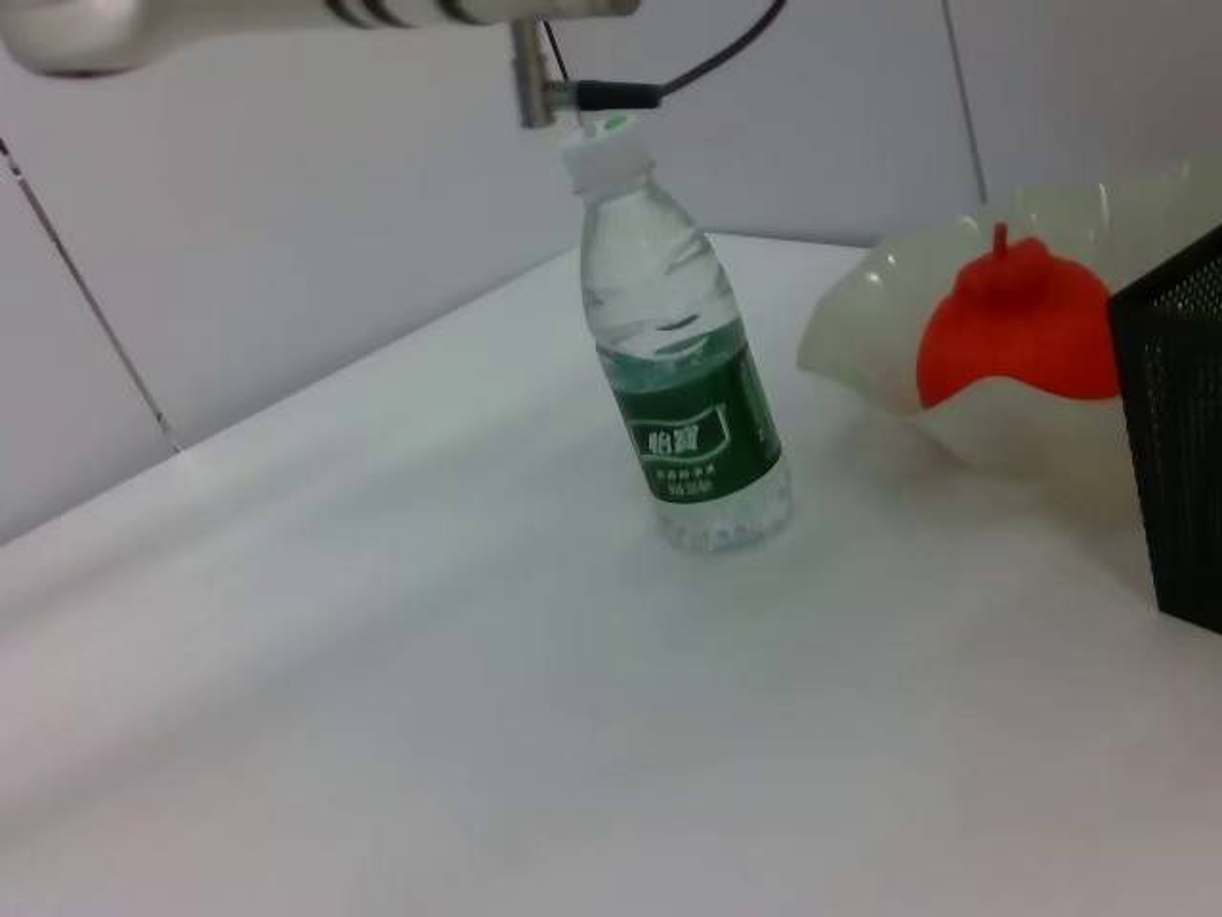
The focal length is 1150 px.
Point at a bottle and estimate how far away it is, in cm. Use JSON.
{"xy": [663, 319], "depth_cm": 43.8}
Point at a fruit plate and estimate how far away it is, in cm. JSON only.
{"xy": [1121, 228], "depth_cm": 54.2}
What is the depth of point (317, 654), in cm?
52.7
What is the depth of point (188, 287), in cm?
85.2
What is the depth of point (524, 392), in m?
0.729
